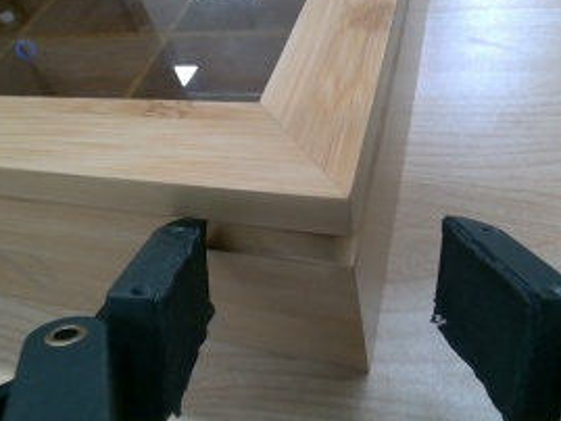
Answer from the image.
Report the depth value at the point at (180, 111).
9.8 cm
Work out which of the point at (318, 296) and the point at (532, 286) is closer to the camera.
the point at (532, 286)
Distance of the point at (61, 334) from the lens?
6.5 cm
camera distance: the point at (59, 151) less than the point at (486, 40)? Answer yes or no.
yes
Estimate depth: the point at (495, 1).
25.6 cm
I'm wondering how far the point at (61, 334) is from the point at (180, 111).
5.2 cm
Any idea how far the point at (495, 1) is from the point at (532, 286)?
24.2 cm
